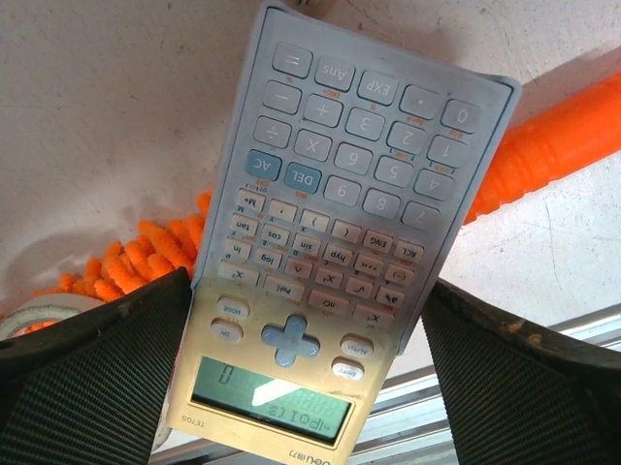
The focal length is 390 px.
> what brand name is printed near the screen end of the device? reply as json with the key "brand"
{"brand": "deli"}
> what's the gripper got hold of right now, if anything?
a scientific calculator
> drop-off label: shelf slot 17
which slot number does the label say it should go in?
slot 17
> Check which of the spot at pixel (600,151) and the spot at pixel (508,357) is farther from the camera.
My answer is the spot at pixel (600,151).
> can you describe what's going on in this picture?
two dark gripper fingers are on either side of a scientific calculator, which appears upside down with its screen toward the bottom. behind it there's a bright orange fuzzy thing with an orange handle, plus a roll that looks like tape at the left, all on a pale surface. some metallic strips run along the lower right.
